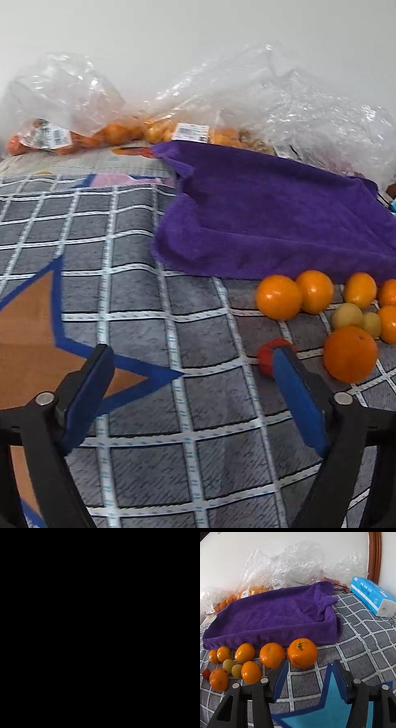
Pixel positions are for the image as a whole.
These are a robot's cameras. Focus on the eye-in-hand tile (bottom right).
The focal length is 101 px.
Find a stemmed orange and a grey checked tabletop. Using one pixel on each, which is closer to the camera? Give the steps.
Stemmed orange: at (302, 653), depth ~ 12.5 cm
Grey checked tabletop: at (381, 639), depth ~ 16.0 cm
Compare the depths: 12.5 < 16.0
Closer to the camera: stemmed orange
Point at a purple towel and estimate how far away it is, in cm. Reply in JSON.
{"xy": [275, 621], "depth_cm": 21.7}
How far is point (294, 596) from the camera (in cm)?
30.2
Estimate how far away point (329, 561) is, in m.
0.38
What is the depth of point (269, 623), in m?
0.21
